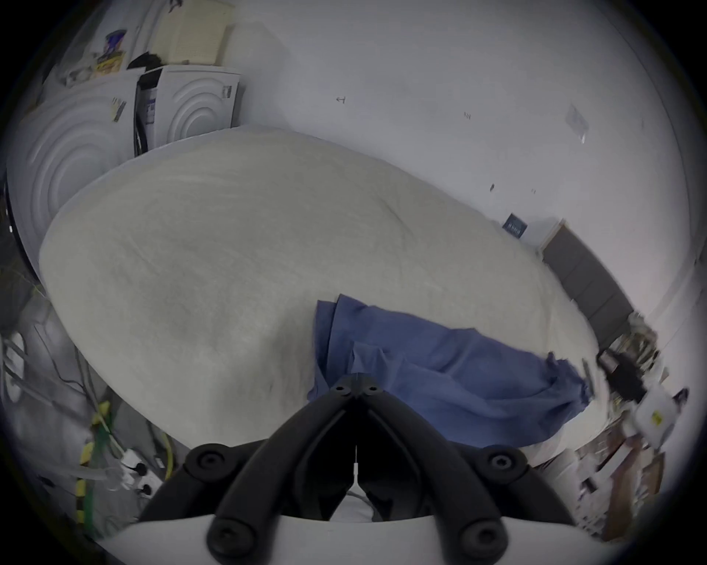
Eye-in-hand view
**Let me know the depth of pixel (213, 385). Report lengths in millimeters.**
approx. 140 mm

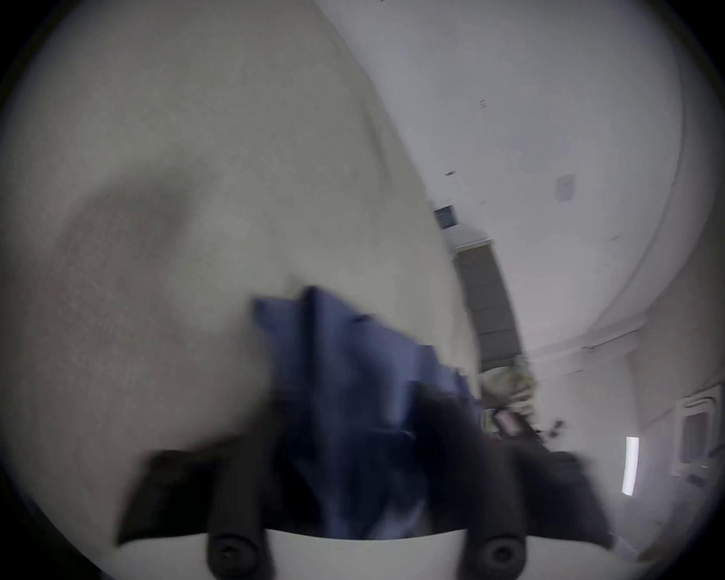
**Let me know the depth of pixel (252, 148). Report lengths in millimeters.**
approx. 108 mm

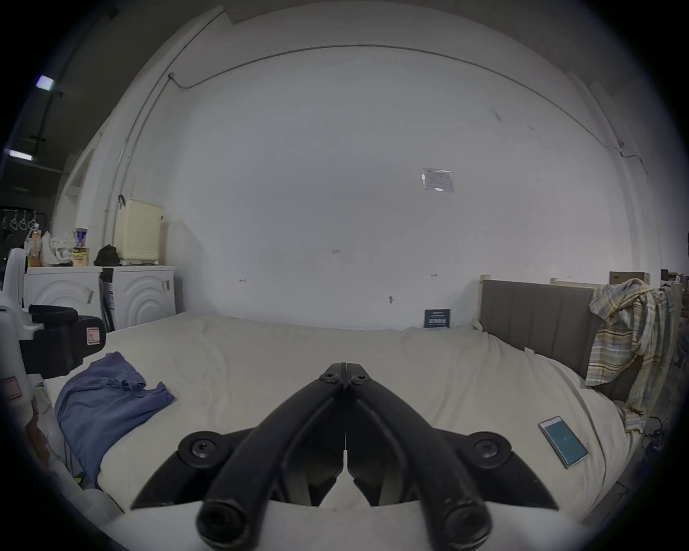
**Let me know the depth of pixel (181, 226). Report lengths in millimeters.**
approx. 1342 mm

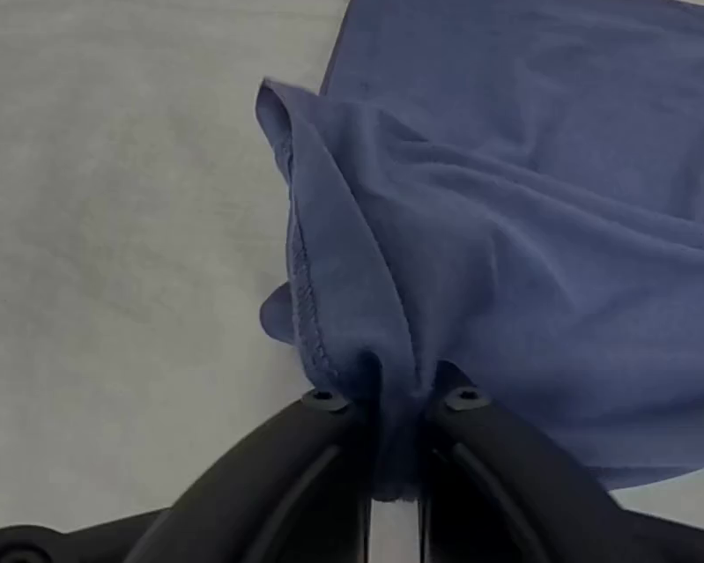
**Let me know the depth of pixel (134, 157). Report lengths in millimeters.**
approx. 256 mm

